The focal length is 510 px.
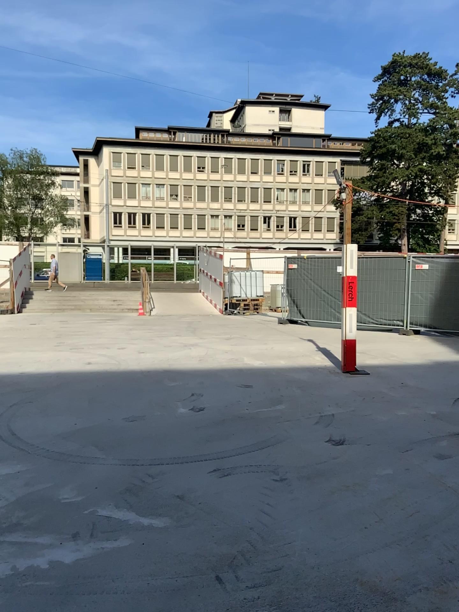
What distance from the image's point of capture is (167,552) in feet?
9.35

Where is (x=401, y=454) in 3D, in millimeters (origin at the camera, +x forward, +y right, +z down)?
(4348, 1482, 1326)

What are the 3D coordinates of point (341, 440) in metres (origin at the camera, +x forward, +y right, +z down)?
(4.68, 1.04, 1.30)

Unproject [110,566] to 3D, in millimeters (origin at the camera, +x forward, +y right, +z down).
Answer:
(2701, -631, 1421)

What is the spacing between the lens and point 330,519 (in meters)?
3.24

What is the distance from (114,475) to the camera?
3.88 metres

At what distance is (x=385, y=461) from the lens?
4195 millimetres

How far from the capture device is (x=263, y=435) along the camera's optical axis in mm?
4773

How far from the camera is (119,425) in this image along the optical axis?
16.0ft

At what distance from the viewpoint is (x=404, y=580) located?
261cm

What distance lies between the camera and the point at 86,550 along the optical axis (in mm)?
2863

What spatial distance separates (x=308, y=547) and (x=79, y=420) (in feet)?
9.25

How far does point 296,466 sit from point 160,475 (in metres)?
1.09

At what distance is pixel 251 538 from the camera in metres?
3.02
